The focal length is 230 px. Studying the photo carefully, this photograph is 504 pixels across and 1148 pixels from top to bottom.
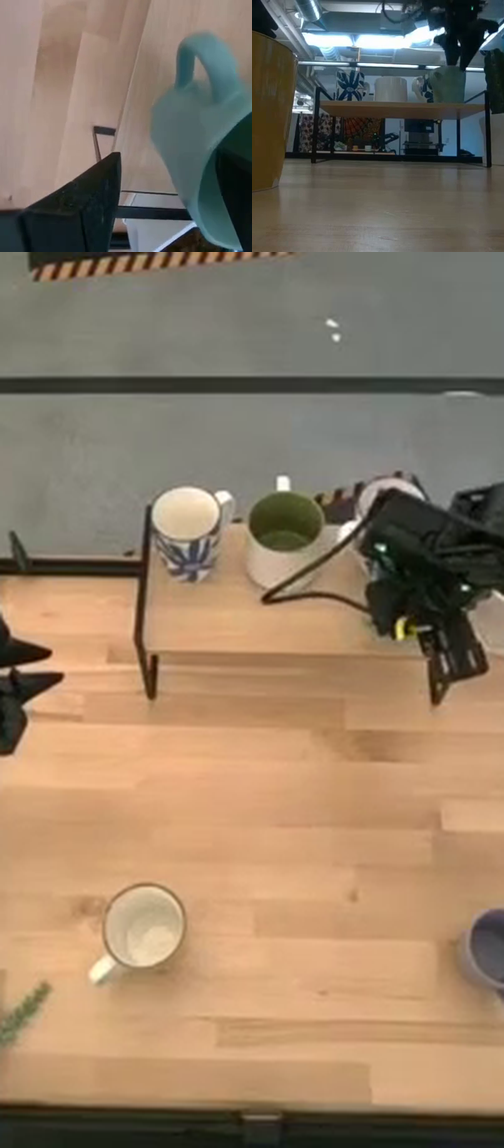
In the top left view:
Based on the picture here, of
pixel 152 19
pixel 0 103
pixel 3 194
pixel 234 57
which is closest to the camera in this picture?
pixel 152 19

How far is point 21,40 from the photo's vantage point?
28.7 cm

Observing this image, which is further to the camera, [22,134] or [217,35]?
[22,134]

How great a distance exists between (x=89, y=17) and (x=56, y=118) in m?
0.140

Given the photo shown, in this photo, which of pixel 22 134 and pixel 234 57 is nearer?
pixel 234 57

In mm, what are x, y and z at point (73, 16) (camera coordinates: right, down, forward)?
(-65, -136, 287)

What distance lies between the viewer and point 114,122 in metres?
0.344

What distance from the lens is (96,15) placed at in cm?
29.1

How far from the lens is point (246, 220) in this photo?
0.077 m

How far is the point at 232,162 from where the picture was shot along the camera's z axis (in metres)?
0.086

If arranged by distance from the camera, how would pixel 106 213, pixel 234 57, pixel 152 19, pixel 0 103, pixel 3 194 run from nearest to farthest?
pixel 106 213 < pixel 152 19 < pixel 234 57 < pixel 0 103 < pixel 3 194

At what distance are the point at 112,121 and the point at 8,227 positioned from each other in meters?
0.306

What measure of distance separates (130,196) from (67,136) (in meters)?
0.160

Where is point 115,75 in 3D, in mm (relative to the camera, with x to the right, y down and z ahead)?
(-15, -71, 321)

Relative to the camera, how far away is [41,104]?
316 mm

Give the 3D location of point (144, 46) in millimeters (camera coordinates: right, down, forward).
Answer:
(14, -60, 171)

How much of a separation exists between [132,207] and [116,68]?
0.201m

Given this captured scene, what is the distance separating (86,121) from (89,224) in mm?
277

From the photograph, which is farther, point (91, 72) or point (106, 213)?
point (91, 72)

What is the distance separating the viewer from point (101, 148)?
1.160 ft

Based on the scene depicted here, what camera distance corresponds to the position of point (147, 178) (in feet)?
0.692

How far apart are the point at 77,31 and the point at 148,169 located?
200 millimetres

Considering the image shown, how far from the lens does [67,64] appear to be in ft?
1.001
